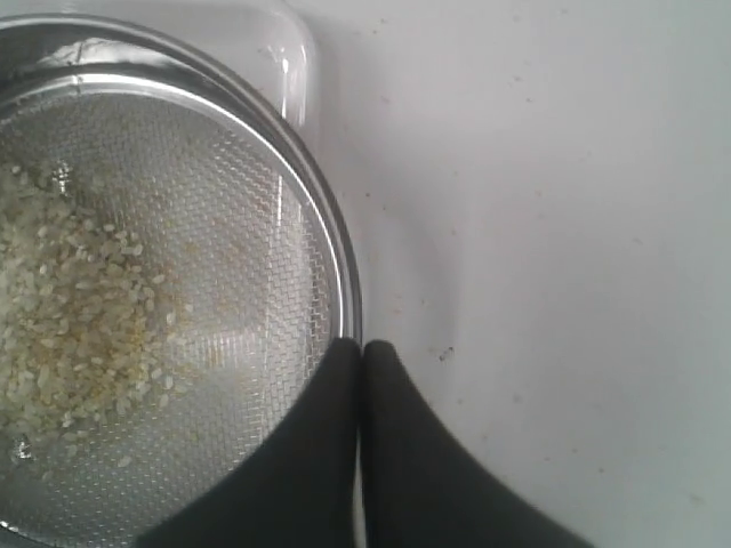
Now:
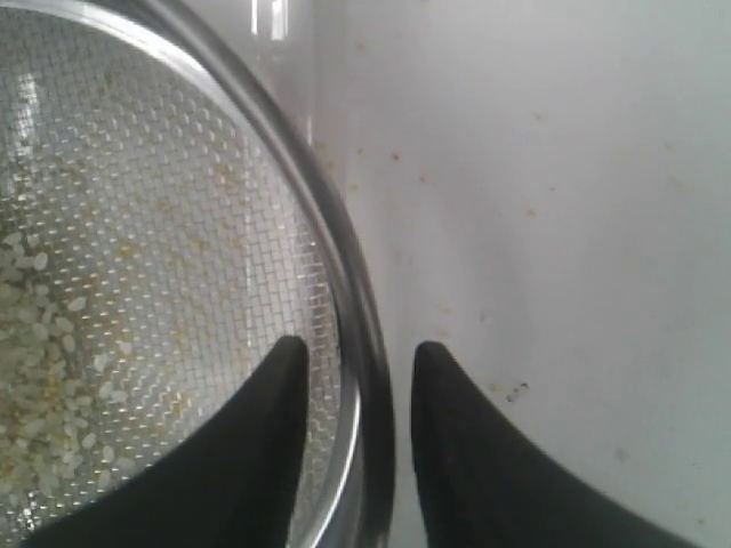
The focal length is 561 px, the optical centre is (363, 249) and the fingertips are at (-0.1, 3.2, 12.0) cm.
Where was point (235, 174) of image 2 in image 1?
[264, 204]
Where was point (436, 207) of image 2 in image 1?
[394, 227]
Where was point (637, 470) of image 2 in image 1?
[528, 410]
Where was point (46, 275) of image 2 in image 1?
[140, 259]
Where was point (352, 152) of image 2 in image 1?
[340, 190]
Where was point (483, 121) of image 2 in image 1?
[423, 174]
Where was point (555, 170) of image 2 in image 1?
[469, 206]
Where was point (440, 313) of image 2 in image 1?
[395, 297]
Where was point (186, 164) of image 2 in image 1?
[234, 198]
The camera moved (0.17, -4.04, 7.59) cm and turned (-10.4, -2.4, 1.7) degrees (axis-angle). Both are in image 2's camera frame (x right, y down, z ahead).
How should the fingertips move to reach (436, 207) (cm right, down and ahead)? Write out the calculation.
Same point in image 1: (394, 227)
Lens distortion: small
With the camera's turn undone = (394, 227) rotated by (10.4, 2.4, -1.7) degrees = (417, 122)
Shift in y = 122 - 207 = -85 px
Pixels from centre = 122 - 249 = -127 px
Depth = (focal length * move down - pixels from centre * move ahead) / shift = (561 * (-4.04) - (-127) * 7.59) / (-85) = (-2266.44 - (-963.93)) / (-85) = -1302.51 / (-85) = 15.3 cm
Right of the camera = (x - centre x) * depth / focal length = (436 - 363) * 15.3 / 561 = 2.0 cm
Down from the camera = (y - centre y) * depth / focal length = (207 - 249) * 15.3 / 561 = -1.1 cm
From the fingertips = (right, down, depth) - fingertips = (2.0, -1.1, 15.3) - (-0.1, 3.2, 12.0) = (2.1, -4.3, 3.3) cm
Between the fingers? no
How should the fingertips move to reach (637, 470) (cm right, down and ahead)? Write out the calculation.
Same point in image 1: (528, 410)
Lens distortion: small
With the camera's turn undone = (528, 410) rotated by (10.4, 2.4, -1.7) degrees = (551, 300)
Shift in y = 300 - 470 = -170 px
Pixels from centre = 300 - 249 = 51 px
Depth = (focal length * move down - pixels from centre * move ahead) / shift = (561 * (-4.04) - 51 * 7.59) / (-170) = (-2266.44 - 387.09) / (-170) = -2653.53 / (-170) = 15.6 cm
Right of the camera = (x - centre x) * depth / focal length = (637 - 363) * 15.6 / 561 = 7.6 cm
Down from the camera = (y - centre y) * depth / focal length = (470 - 249) * 15.6 / 561 = 6.1 cm
From the fingertips = (right, down, depth) - fingertips = (7.6, 6.1, 15.6) - (-0.1, 3.2, 12.0) = (7.7, 2.9, 3.6) cm
Between the fingers? no
